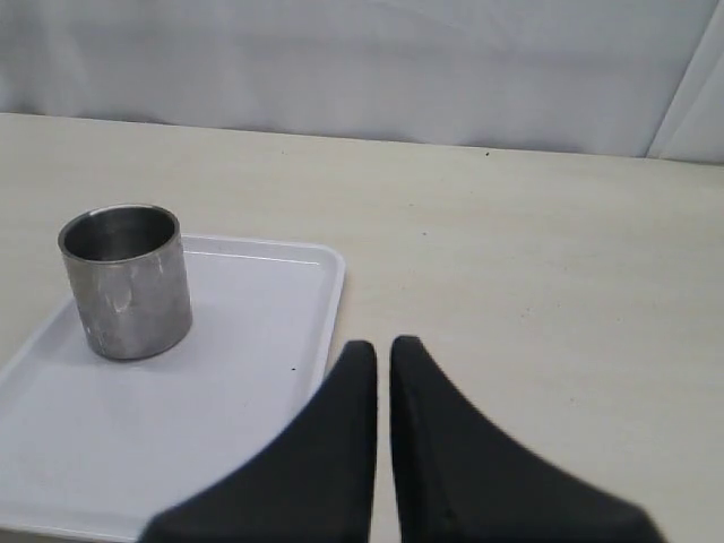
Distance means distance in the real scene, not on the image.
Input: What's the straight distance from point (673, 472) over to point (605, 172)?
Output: 43.3 cm
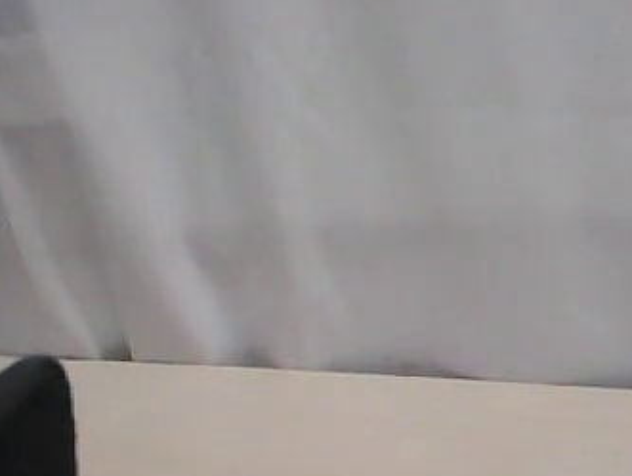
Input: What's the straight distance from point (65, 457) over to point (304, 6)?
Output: 59.8 cm
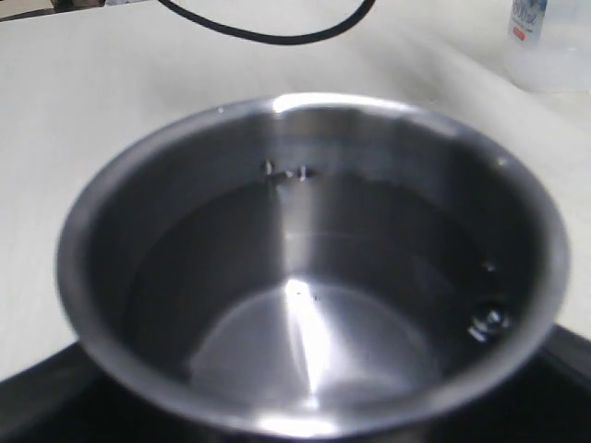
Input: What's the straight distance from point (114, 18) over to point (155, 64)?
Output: 12.4 cm
